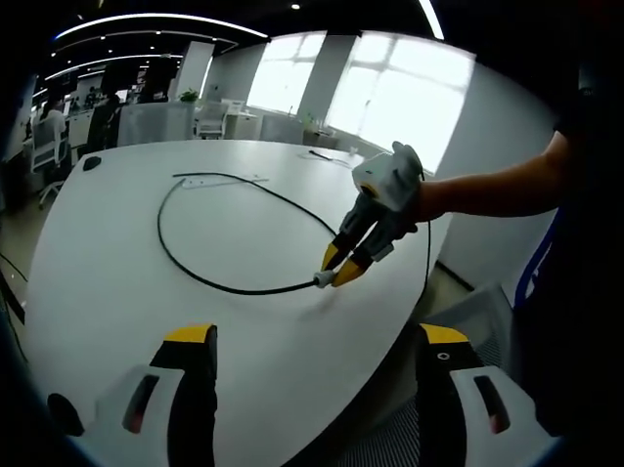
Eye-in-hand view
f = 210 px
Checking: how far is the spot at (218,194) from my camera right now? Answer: Roughly 19.8 inches from the viewpoint.
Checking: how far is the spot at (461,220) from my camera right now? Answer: Roughly 78.3 inches from the viewpoint.
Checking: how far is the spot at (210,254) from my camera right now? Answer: Roughly 12.8 inches from the viewpoint.
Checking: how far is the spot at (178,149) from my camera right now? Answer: Roughly 28.6 inches from the viewpoint.
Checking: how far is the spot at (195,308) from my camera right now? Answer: Roughly 9.1 inches from the viewpoint.
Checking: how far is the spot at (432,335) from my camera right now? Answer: Roughly 3.3 inches from the viewpoint.
